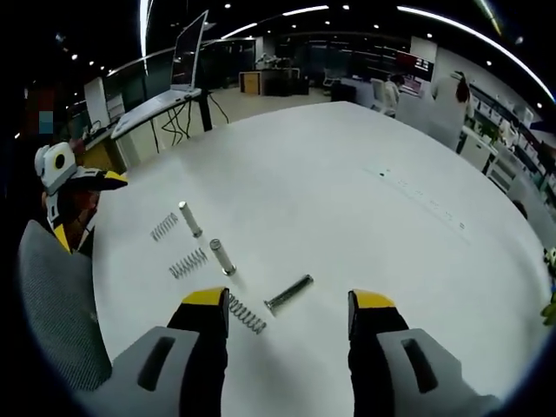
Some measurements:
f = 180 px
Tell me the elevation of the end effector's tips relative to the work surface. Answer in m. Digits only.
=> 0.068
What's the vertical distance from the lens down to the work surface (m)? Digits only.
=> 0.201
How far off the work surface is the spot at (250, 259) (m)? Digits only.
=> 0.000
